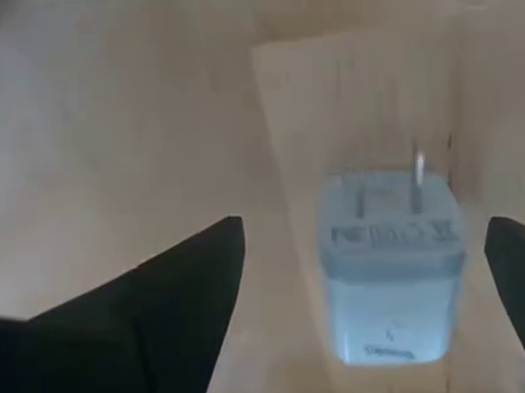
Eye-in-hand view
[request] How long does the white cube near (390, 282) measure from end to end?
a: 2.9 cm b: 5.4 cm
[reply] b: 5.4 cm
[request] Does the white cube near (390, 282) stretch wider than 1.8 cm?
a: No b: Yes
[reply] b: Yes
